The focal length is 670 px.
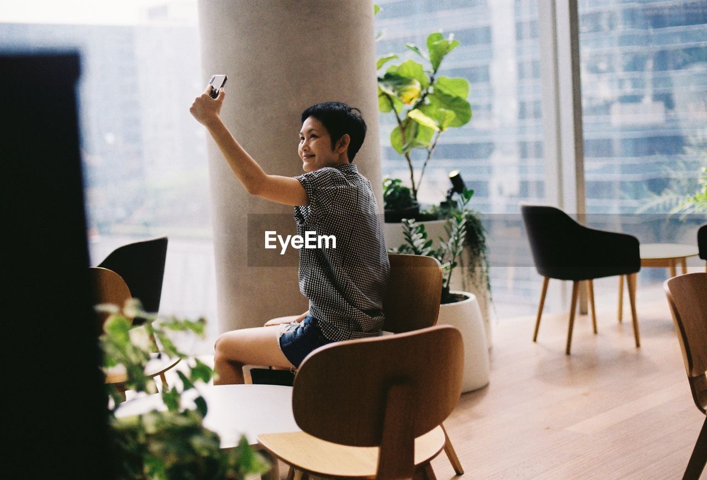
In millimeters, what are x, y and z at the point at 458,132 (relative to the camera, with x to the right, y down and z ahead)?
(801, -818, 5160)

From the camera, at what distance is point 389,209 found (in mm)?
4184

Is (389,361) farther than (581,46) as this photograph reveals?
No

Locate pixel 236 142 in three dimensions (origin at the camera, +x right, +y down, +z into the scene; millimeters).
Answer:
(-361, -298, 2074)

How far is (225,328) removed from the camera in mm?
3211

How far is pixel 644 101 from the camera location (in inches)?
206

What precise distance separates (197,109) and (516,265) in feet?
12.2

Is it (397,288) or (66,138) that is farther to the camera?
(397,288)

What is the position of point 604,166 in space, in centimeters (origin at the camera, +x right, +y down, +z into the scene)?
(197, -57, 529)

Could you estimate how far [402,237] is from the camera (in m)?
4.00

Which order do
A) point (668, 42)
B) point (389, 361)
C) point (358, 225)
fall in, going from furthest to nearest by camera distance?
1. point (668, 42)
2. point (358, 225)
3. point (389, 361)

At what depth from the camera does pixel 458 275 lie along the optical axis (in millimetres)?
4188

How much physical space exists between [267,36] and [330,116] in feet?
2.70

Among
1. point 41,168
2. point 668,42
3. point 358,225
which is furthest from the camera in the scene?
point 668,42

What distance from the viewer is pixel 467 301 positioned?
350 cm

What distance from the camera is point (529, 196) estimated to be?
5289 mm

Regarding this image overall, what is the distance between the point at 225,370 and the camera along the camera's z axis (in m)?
2.37

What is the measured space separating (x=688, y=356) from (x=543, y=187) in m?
3.52

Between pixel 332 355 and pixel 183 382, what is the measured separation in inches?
23.7

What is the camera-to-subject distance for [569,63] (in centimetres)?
507

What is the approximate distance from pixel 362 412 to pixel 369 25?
7.33 feet

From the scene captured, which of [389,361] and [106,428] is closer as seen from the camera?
[106,428]

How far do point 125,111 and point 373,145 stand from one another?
1.65 m
